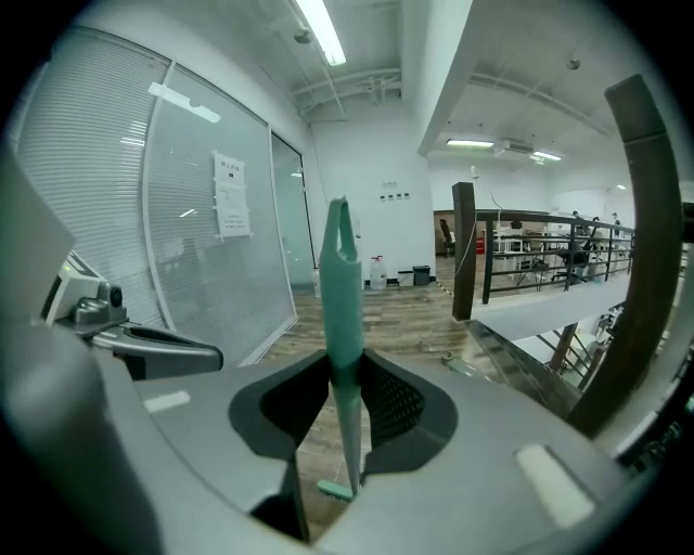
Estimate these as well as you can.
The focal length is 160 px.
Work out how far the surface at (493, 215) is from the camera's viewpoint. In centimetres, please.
119.1cm.
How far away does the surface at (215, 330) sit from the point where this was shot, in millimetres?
929mm.
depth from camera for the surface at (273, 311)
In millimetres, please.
1571mm.
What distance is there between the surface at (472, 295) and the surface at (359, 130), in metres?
2.957m.
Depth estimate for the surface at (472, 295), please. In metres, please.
1.313m.
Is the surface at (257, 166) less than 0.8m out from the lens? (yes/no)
No.
